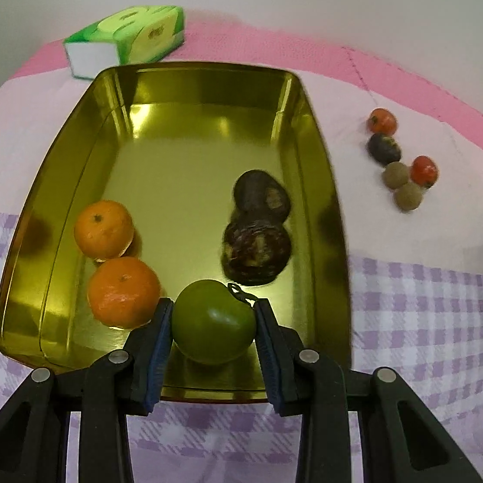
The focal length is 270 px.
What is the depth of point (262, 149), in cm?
21.1
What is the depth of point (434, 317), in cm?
15.1
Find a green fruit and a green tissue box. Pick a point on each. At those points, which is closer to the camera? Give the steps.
Green fruit: pixel (214, 327), depth ≈ 10.0 cm
Green tissue box: pixel (135, 35), depth ≈ 21.9 cm
Compare the depths: 10.0 < 21.9
Closer to the camera: green fruit
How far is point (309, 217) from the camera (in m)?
0.178
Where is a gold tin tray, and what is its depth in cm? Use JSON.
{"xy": [159, 139], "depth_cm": 21.2}
